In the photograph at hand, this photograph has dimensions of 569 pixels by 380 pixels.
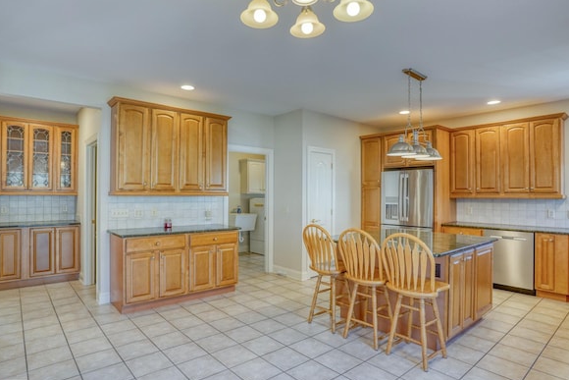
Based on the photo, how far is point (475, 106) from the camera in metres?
5.15

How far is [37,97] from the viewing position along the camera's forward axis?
362 cm

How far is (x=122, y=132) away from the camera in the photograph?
3.94 metres

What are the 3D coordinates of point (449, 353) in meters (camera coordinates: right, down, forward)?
(1.40, 1.39, 2.89)

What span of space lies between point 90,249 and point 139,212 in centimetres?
118

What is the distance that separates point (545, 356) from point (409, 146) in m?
2.14

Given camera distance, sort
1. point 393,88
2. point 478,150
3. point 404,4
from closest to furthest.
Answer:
point 404,4 → point 393,88 → point 478,150

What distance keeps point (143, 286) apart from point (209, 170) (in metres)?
1.71

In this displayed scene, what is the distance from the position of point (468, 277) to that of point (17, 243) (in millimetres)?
5656

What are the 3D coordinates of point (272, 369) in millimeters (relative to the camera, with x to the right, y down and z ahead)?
(-95, 1373, 2566)

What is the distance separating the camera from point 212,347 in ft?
9.62

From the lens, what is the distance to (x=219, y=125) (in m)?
4.77

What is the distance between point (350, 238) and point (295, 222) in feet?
7.91

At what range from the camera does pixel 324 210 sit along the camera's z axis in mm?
5665

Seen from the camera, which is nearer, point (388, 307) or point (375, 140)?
point (388, 307)

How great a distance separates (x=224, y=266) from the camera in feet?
14.6

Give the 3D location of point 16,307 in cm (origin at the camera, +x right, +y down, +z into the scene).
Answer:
(-312, 137, 383)

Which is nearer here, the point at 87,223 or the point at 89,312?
the point at 89,312

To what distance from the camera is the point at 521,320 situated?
368 centimetres

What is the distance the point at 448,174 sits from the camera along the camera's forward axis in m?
5.58

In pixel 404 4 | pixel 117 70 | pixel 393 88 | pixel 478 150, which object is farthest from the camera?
pixel 478 150

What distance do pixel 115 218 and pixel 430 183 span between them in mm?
4513

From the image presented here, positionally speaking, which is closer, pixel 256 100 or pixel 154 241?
pixel 154 241
